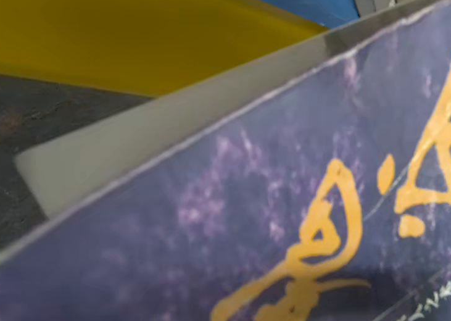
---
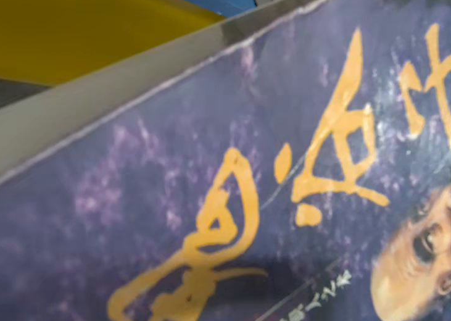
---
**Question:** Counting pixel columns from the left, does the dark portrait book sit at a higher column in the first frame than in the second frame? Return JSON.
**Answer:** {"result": "yes"}

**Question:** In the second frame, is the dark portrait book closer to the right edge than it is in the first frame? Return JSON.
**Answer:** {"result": "no"}

